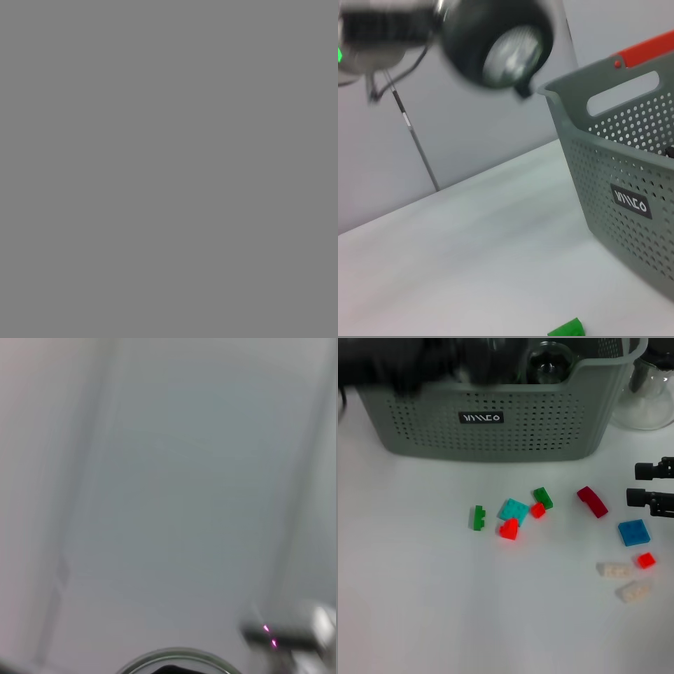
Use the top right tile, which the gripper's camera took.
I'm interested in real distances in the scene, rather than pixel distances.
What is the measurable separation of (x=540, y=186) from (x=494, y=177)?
13.5cm

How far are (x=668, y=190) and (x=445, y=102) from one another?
0.616 m

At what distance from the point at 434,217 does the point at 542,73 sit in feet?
1.258

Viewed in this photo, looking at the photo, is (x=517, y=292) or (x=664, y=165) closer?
(x=664, y=165)

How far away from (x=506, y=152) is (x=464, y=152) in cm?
9.1

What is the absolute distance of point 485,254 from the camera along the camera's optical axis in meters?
0.579

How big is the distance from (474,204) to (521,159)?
0.176 meters

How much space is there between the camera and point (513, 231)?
609 mm

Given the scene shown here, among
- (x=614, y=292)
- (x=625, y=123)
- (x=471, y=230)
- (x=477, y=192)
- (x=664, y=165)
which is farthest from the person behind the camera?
(x=477, y=192)

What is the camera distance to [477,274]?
1.780 feet

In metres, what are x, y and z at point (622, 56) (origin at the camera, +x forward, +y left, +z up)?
(0.532, -0.147, 0.141)

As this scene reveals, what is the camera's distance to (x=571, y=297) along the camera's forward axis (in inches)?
17.38

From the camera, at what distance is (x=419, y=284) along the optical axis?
1.871ft

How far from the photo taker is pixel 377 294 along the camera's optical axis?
586 mm

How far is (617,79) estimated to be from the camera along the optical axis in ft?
1.756

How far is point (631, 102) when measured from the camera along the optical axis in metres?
0.546

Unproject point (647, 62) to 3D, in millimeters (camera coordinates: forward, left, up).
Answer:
(540, -182, 136)

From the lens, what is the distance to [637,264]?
416mm

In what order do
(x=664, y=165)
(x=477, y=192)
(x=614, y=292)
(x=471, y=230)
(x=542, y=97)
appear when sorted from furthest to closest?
(x=542, y=97), (x=477, y=192), (x=471, y=230), (x=614, y=292), (x=664, y=165)

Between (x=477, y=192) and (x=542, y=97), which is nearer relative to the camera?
(x=477, y=192)

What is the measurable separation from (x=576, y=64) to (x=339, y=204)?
56.3 centimetres

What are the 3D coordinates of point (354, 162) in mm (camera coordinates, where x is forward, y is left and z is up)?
(839, 290, 10)

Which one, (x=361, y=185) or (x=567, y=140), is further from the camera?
(x=361, y=185)
